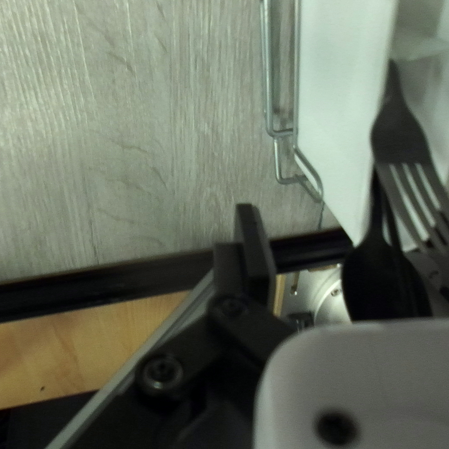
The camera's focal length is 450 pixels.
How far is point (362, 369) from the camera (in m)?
0.08
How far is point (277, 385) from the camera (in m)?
0.08
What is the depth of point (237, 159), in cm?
30.8
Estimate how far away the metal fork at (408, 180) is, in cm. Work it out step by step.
True size ~ 2.1 cm
Edge pixels: (385, 191), (435, 169)
Apparent size = sqrt((435 - 385)**2 + (191 - 169)**2) = 55 px
Distance = focal length * true size / apparent size = 450 * 2.1 / 55 = 17.2 cm
